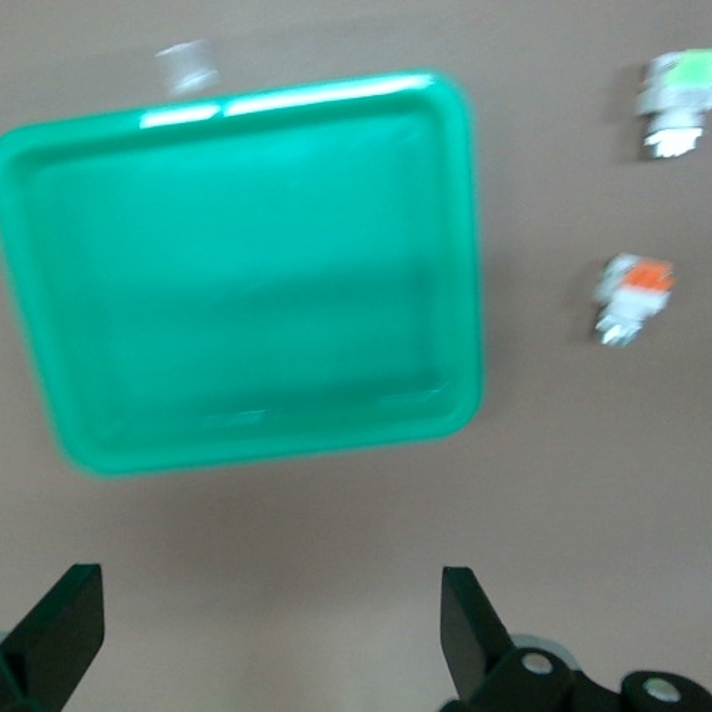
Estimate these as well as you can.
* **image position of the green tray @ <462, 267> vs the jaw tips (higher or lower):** higher
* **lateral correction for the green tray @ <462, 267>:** right
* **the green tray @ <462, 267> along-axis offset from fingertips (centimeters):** 25.3
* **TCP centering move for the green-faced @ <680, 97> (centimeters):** right: 25.7; up: 22.0
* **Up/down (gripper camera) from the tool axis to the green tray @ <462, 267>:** up
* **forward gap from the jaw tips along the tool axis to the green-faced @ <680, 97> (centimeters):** 23.7
